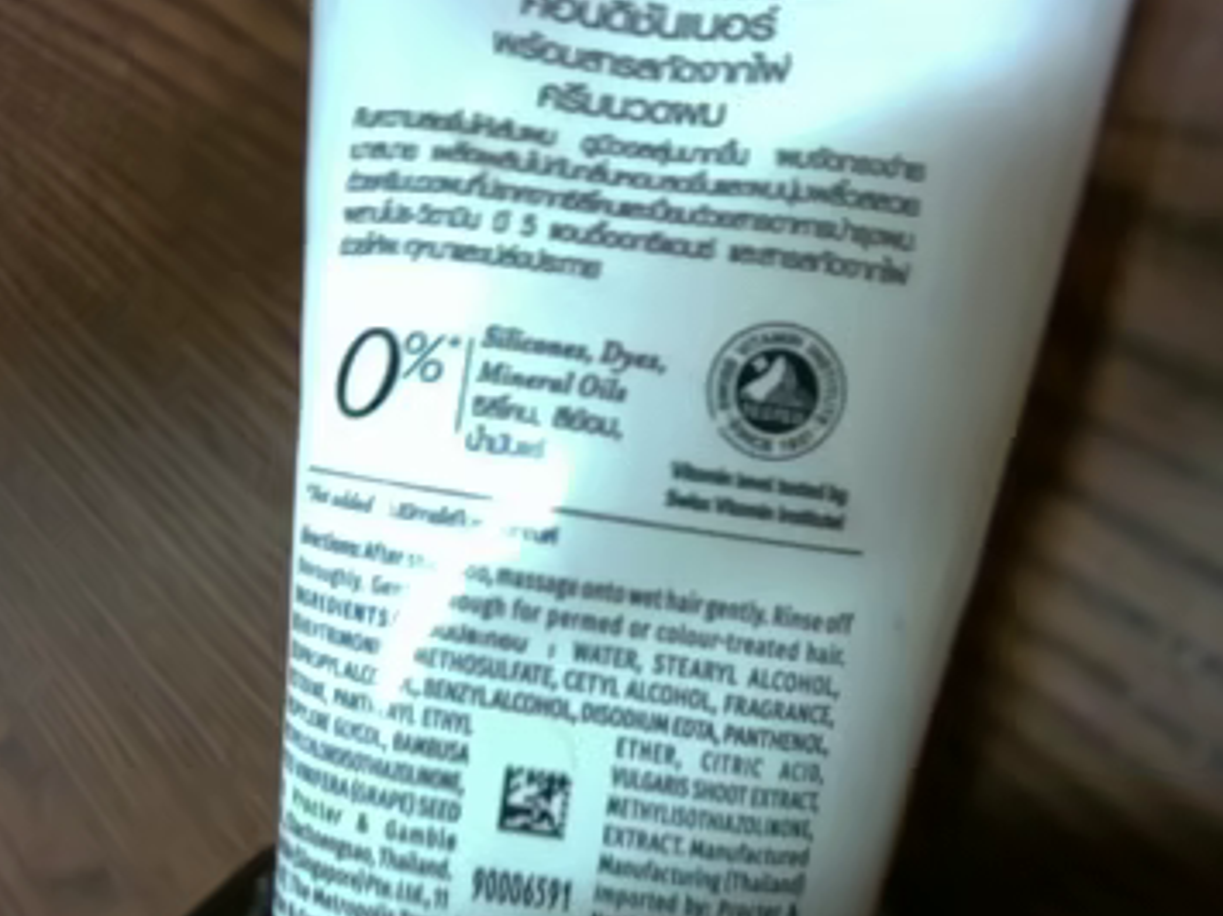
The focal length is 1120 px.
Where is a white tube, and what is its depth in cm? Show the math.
Location: (707, 108)
Edge pixels: (298, 485), (986, 516)
Apparent size = √((986 - 298)² + (516 - 485)²) = 689 px
Actual size ≈ 4.4 cm
Depth = focal length · actual size / apparent size = 1120 · 4.4 / 689 = 7.2 cm
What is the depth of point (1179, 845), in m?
0.088
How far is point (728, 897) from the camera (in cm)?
7.0
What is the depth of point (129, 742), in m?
0.191
